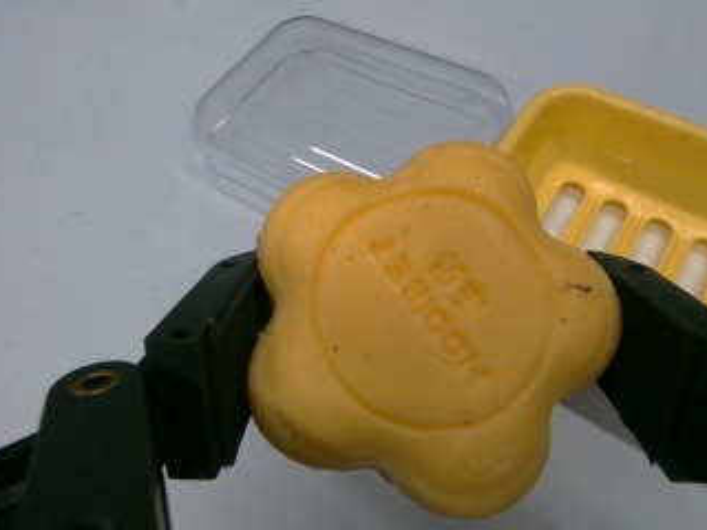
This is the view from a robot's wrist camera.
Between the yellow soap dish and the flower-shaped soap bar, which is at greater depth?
yellow soap dish
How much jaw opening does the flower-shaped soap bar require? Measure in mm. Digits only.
57
